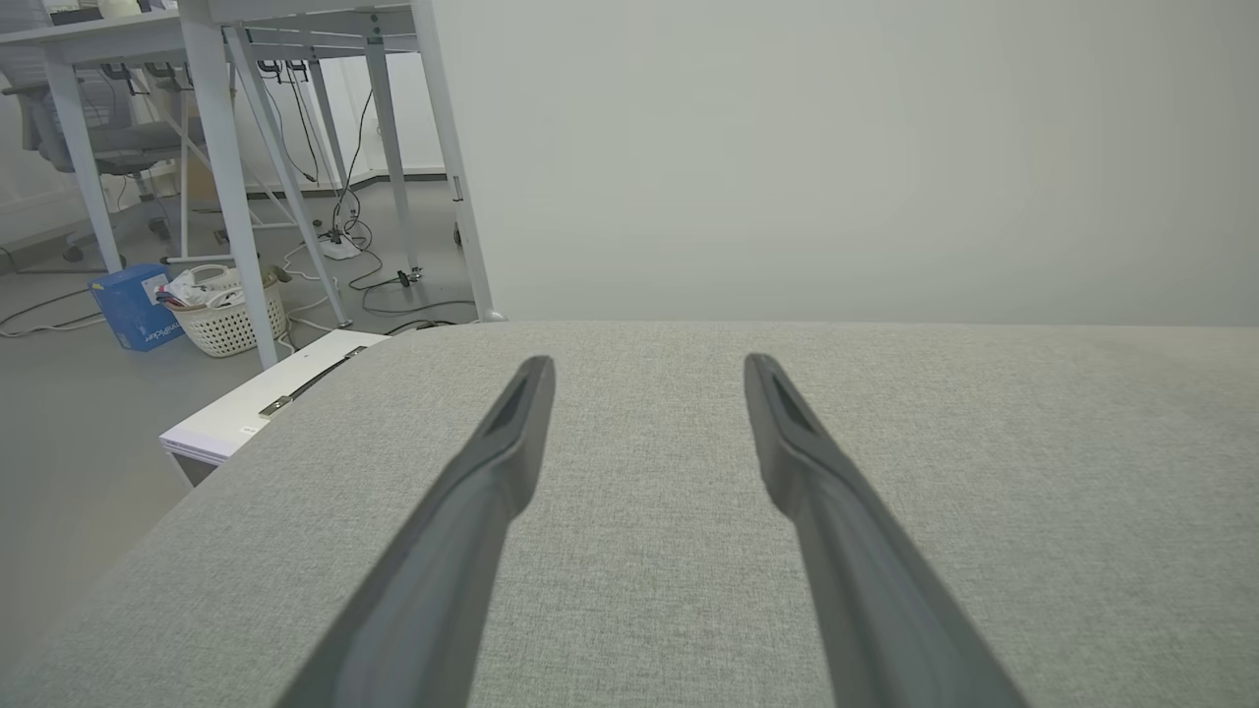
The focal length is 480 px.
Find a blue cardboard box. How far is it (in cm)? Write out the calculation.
Pixel: (142, 321)
Edges: (124, 269), (153, 347)
Size in the image = √((153 − 124)² + (347 − 269)²) = 83 px
Physical size ≈ 22.1 cm
Depth = focal length × physical size / size in the image = 480 × 22.1 / 83 = 127.8 cm
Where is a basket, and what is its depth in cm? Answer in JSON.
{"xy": [216, 327], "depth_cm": 117.8}
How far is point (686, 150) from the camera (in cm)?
60.4
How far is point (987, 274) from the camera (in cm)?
61.7
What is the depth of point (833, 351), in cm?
39.9
